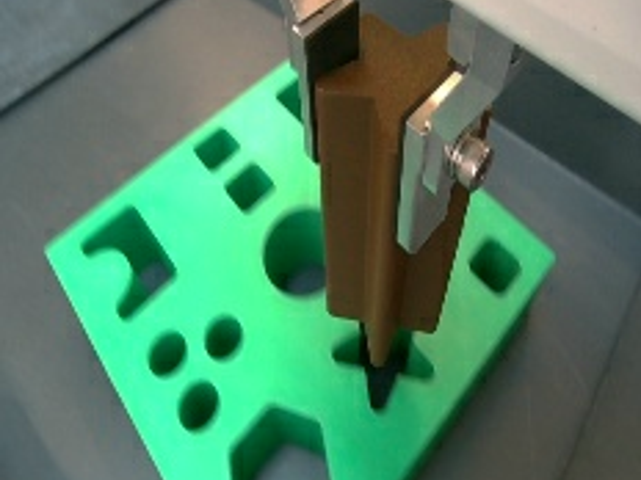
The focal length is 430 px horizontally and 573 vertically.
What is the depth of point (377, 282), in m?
0.161
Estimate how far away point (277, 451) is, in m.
0.268
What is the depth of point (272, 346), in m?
0.246
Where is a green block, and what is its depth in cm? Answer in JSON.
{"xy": [180, 282], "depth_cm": 26.4}
